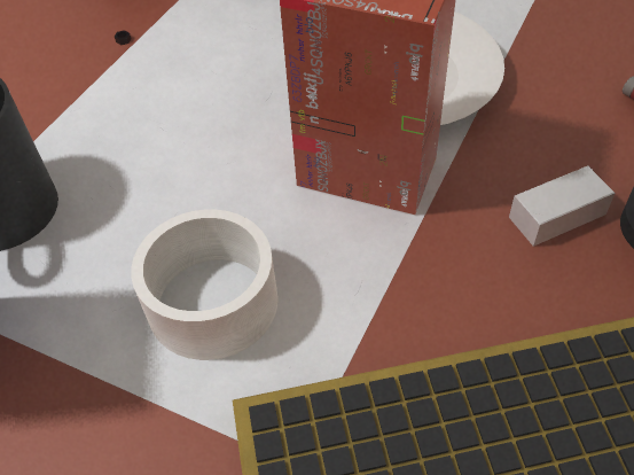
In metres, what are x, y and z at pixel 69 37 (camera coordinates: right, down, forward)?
(-0.238, -0.193, 0.716)

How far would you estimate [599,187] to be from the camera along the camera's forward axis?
533 millimetres

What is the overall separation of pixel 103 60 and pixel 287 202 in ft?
0.83

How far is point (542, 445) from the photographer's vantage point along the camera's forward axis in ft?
1.38

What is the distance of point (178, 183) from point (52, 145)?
4.74 inches

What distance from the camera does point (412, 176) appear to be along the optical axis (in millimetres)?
526

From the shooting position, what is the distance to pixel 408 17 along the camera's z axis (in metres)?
0.43

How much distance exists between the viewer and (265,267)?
47.2 cm

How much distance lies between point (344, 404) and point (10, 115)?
29.6cm

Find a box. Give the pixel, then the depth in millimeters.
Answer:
(367, 71), 468 millimeters

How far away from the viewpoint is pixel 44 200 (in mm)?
556

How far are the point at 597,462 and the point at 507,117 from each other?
12.43 inches

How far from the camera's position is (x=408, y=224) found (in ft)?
1.81

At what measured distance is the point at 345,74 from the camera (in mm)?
476

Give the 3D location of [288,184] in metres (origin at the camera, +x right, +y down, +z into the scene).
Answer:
(-0.023, -0.043, 0.584)
